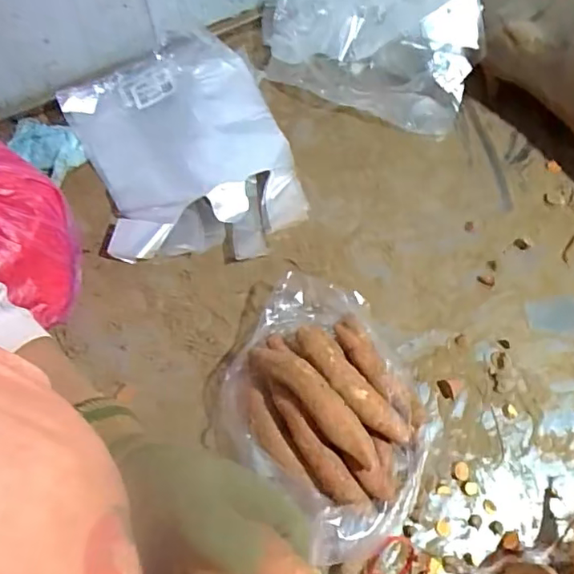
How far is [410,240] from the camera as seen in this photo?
0.713 m

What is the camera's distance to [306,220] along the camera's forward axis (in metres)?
0.707

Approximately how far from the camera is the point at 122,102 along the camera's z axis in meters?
0.755

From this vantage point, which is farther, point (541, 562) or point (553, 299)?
point (553, 299)

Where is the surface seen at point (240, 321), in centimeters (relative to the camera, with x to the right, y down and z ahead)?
(-5.3, 3.9, 64.4)

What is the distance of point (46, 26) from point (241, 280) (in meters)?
0.395

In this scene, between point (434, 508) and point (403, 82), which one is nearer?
point (434, 508)

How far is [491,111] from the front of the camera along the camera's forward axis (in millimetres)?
801

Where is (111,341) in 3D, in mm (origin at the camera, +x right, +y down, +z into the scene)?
(-197, 62, 626)

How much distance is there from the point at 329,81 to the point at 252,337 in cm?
40.3

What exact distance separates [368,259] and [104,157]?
1.193 ft

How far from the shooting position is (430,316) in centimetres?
66.1

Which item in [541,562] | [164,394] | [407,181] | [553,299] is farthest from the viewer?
[407,181]

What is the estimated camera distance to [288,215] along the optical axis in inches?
27.75

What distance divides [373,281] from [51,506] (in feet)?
1.598

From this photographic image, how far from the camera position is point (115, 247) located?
0.666 metres

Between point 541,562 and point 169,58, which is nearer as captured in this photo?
point 541,562

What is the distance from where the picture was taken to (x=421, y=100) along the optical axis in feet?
2.664

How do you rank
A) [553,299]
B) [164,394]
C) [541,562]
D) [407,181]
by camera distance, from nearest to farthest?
[541,562]
[164,394]
[553,299]
[407,181]

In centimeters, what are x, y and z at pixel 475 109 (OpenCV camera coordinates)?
(27.0, -25.4, 79.7)

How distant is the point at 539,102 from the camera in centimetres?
77.9

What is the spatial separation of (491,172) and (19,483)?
0.677m

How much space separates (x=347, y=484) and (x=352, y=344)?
0.147 meters
